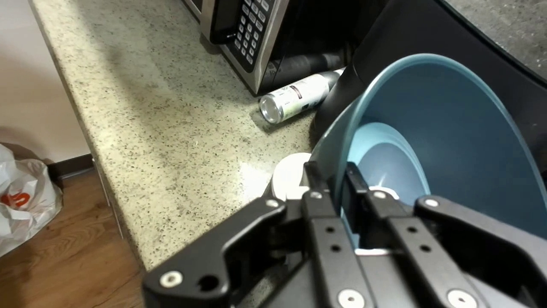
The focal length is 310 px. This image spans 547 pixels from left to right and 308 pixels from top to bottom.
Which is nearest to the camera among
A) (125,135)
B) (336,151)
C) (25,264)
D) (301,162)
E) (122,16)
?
(336,151)

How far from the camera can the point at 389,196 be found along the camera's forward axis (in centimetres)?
13.0

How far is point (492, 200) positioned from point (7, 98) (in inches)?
42.93

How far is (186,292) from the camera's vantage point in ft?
0.27

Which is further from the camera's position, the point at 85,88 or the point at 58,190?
the point at 58,190

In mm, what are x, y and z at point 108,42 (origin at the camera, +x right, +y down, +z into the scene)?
(-288, -193, 541)

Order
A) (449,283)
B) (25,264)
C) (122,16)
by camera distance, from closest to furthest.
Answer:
(449,283)
(122,16)
(25,264)

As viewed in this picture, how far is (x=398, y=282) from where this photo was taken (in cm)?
8.6

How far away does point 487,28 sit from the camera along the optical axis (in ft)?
0.99

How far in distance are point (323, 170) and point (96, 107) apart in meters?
0.42

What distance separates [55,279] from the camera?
1.04 meters

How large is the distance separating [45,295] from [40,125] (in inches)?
21.40

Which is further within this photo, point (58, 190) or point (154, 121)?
point (58, 190)

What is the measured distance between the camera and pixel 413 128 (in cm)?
26.4

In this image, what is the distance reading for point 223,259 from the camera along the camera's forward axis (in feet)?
0.30

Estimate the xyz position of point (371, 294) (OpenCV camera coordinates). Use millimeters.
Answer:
(22, 32, 71)

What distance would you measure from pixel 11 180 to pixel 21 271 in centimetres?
33.7

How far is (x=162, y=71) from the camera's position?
1.771 ft

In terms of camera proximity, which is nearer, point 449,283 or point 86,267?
point 449,283

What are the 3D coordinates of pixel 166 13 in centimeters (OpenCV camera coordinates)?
(-21.8, -28.1, 62.6)

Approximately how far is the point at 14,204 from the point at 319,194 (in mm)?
1188

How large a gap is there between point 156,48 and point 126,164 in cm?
24.6

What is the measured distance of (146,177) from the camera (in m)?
0.43
